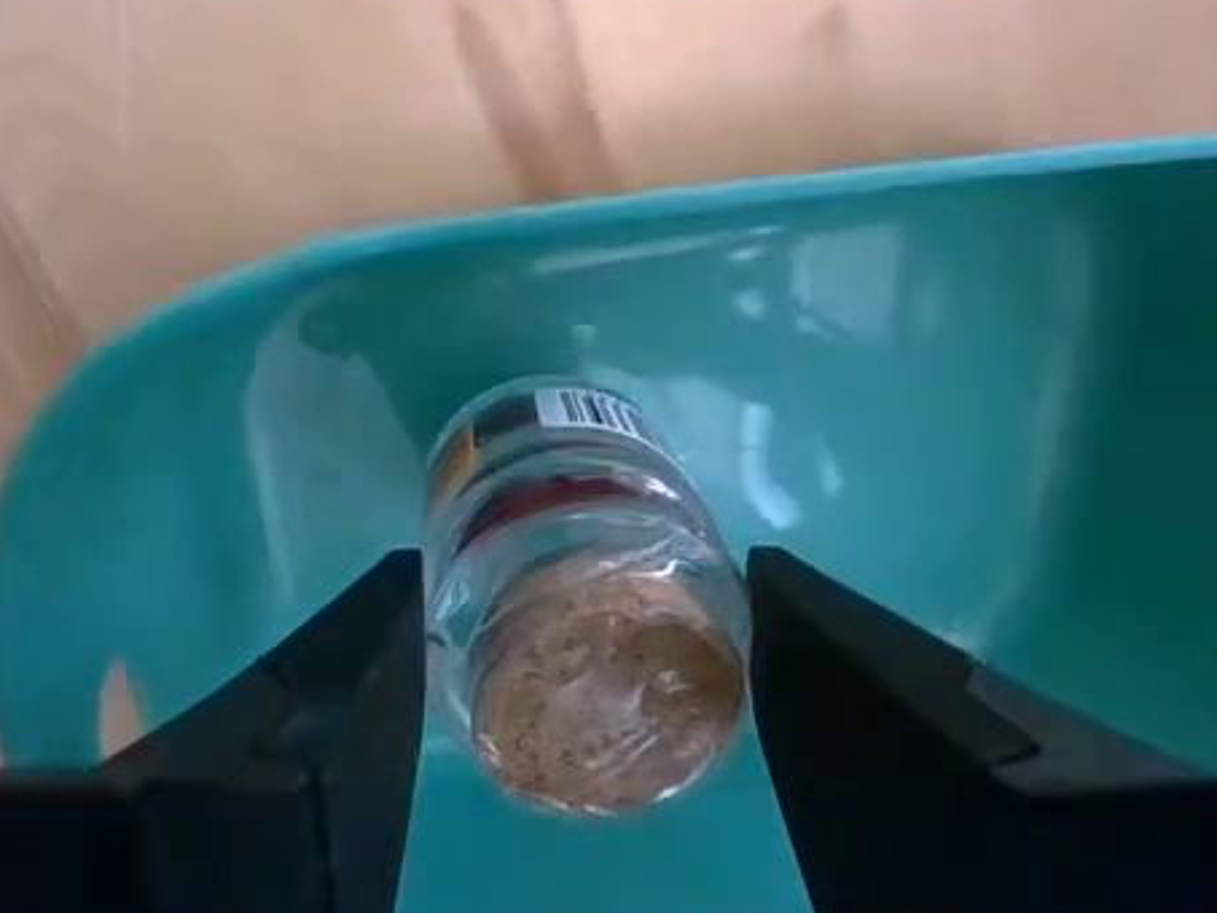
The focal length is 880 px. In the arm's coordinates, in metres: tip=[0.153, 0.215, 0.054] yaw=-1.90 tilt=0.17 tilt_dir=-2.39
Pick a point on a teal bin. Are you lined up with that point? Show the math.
Teal bin: pixel (192, 471)
Going straight down, the gripper lands at: (591, 594)
Offset right in the image ≈ -0.059 m
Offset up in the image ≈ -0.010 m, after correcting for the viewing angle (in raw pixels, the point is above the landing spot)
Image right, in the arm's axes = (cos(yaw), sin(yaw)) = (cos(-1.90), sin(-1.90)) = (-0.323, -0.946)
Image up, in the arm's axes = (-sin(yaw), cos(yaw)) = (0.946, -0.323)
Move = offset right × image right + offset up × image up = -0.059 × (-0.323, -0.946) + (-0.010) × (0.946, -0.323) = (0.010, 0.059) m
Target = tip + move = (0.153, 0.215) + (0.010, 0.059) = (0.163, 0.274) m
Distance to move = √(0.010² + 0.059²) = 0.060 m
Lined up (within 0.02 m)? 0.060 ≥ 0.02, so no
